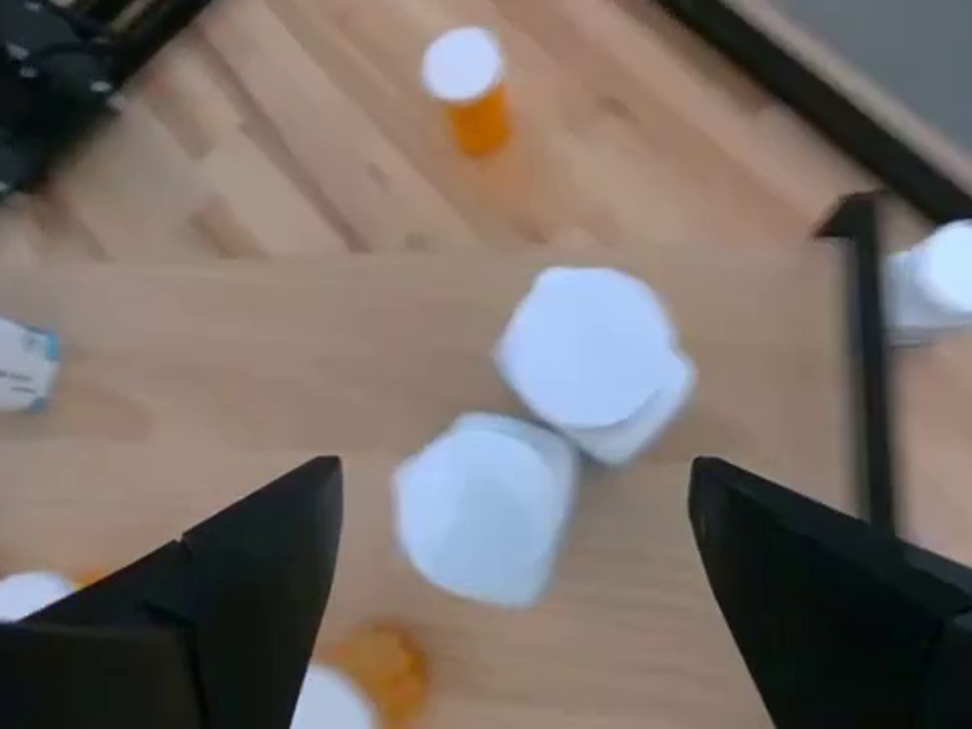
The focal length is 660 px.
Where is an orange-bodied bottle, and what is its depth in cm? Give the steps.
Pixel: (462, 69)
Endpoints: (436, 96), (504, 87)
Size in the image = sqrt((504 - 436)^2 + (96 - 87)^2) = 69 px
Actual size ≈ 3.9 cm
Distance = focal length * actual size / size in the image = 660 * 3.9 / 69 = 37.3 cm
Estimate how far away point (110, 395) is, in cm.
27.9
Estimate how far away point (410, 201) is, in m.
0.43
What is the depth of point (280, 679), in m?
0.08
